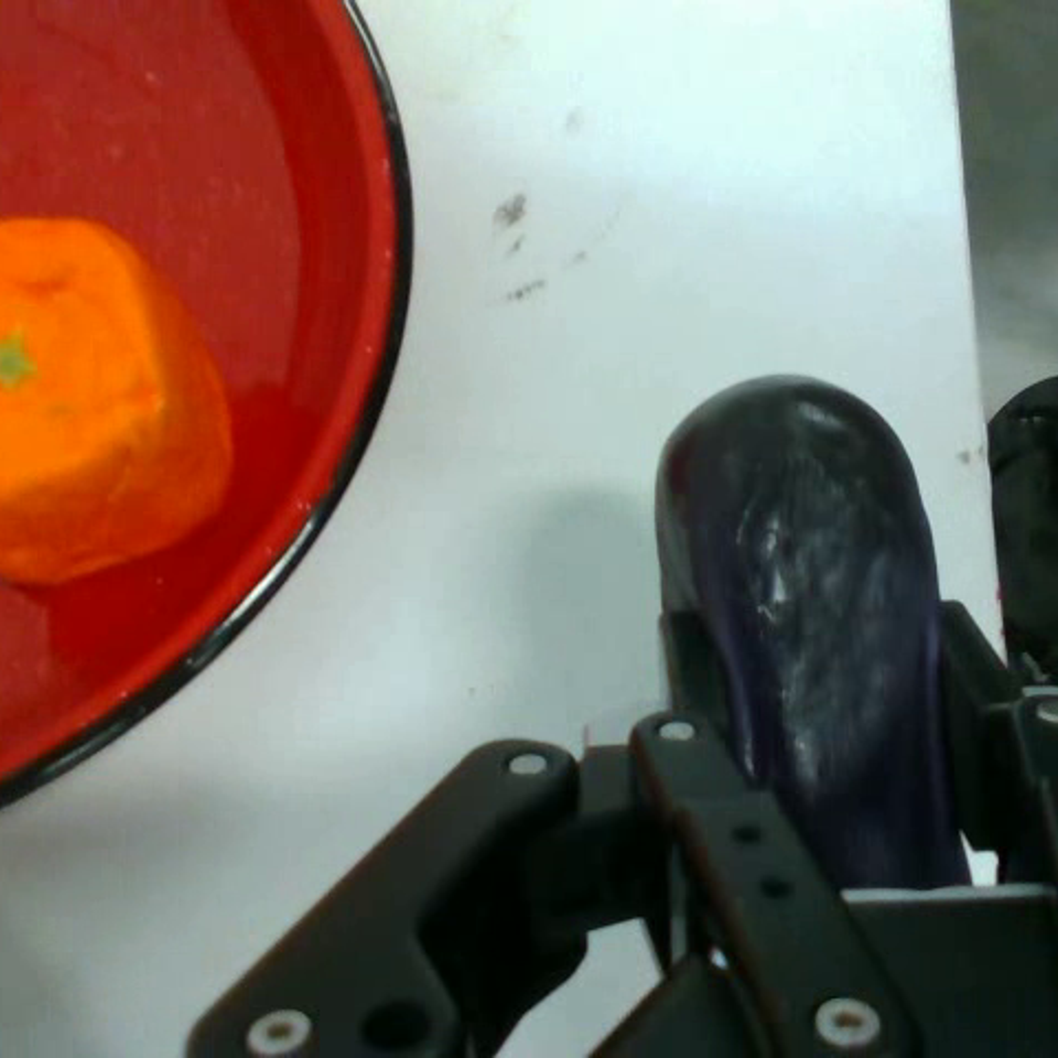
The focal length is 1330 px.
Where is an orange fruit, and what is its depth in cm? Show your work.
Position in the image: (49, 395)
Opposite edges: (65, 219), (65, 583)
Size in the image = 583 − 219 = 364 px
Real size ≈ 6.7 cm
Distance from the camera = focal length × real size ÷ size in the image = 1330 × 6.7 ÷ 364 = 24.5 cm
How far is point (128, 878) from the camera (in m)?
0.247
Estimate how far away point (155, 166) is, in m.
0.289
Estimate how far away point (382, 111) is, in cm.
26.0
